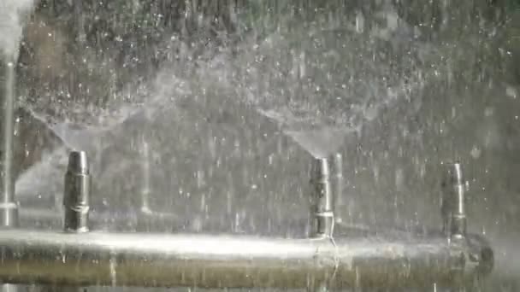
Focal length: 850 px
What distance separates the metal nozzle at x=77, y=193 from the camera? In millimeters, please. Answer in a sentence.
The distance from the camera to the metal nozzle at x=77, y=193 is 1381 millimeters.
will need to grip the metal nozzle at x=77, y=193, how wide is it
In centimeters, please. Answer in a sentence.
The metal nozzle at x=77, y=193 is approximately 4.0 centimeters in width.
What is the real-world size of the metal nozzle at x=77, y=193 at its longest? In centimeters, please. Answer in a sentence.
Based on the photo, the length of the metal nozzle at x=77, y=193 is estimated at 13.0 centimeters.
